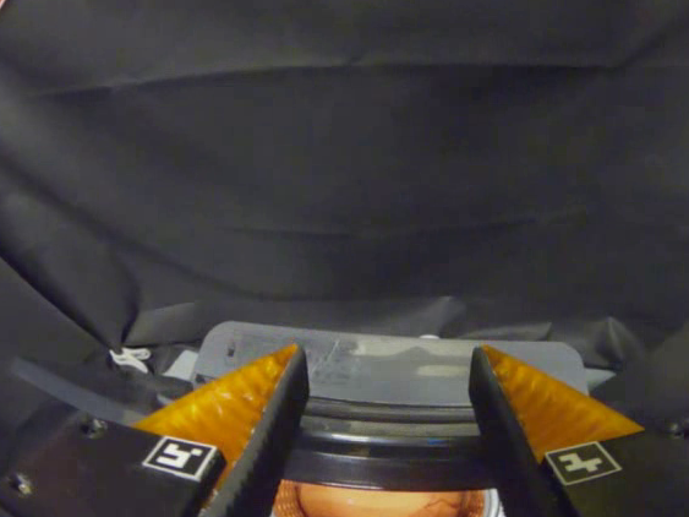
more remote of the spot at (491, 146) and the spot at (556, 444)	The spot at (491, 146).
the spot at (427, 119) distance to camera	44.1 cm.
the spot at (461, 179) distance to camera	53.4 cm.
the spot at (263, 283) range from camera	84.3 cm.
